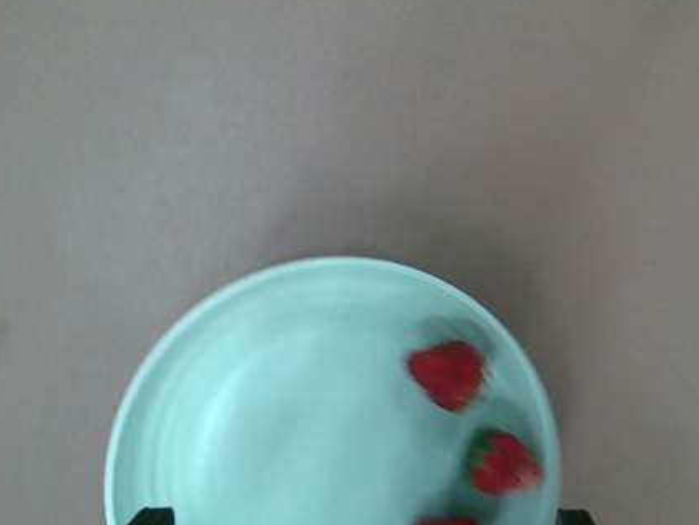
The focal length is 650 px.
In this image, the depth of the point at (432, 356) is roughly 0.284 m.
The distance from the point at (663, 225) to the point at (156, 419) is 0.259 m.
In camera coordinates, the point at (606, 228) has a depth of 0.312 m.
